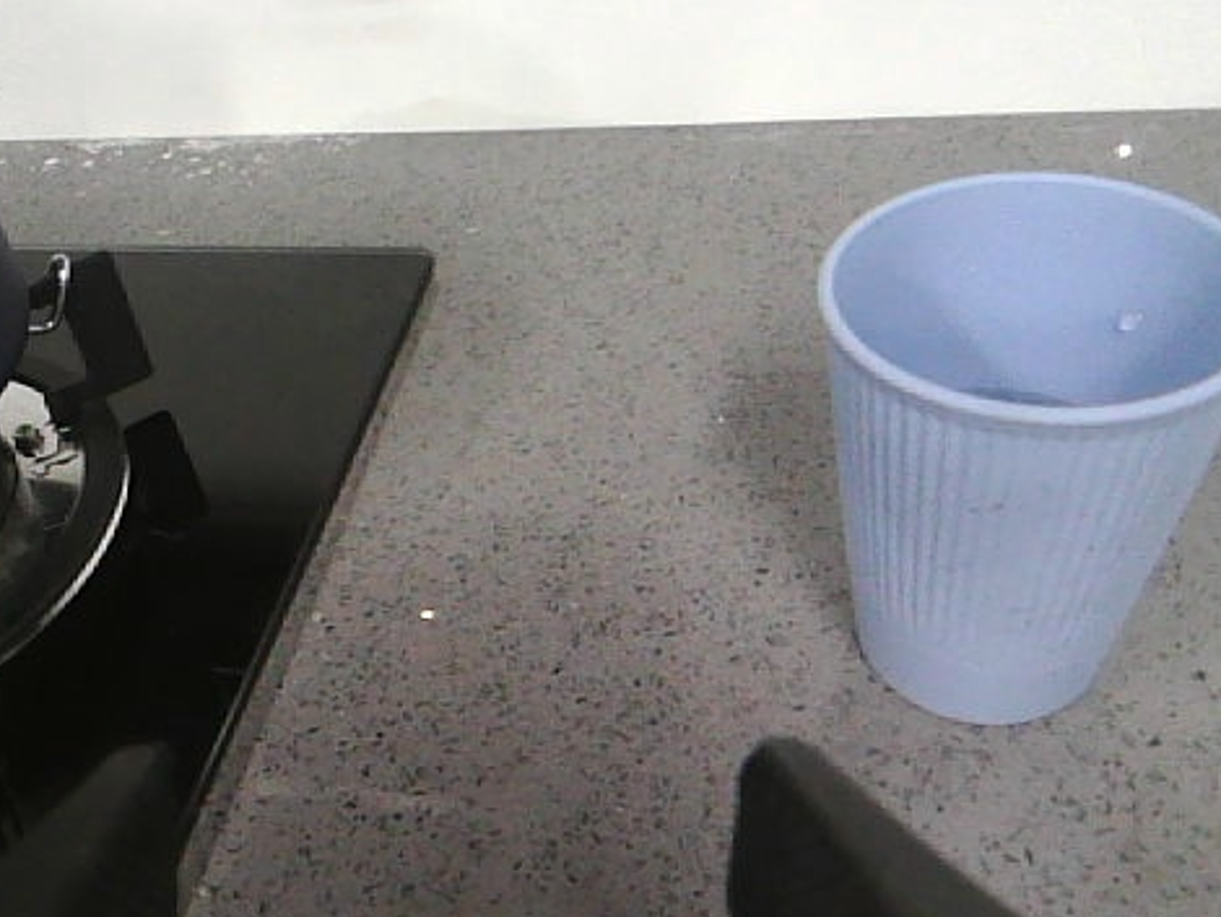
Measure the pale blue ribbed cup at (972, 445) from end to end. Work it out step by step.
Real size ~ 11.7 cm
Endpoints: (863, 651), (1113, 181)
Apparent size = sqrt((1113 - 863)**2 + (651 - 181)**2) = 532 px
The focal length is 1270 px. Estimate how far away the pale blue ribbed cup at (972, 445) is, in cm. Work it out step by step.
Depth = focal length * real size / apparent size = 1270 * 11.7 / 532 = 27.9 cm
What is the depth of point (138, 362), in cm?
42.2
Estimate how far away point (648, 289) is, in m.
0.449
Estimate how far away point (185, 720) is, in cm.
33.0
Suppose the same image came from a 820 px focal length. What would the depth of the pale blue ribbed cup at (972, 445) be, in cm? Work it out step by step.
Depth = focal length * real size / apparent size = 820 * 11.7 / 532 = 18.0 cm
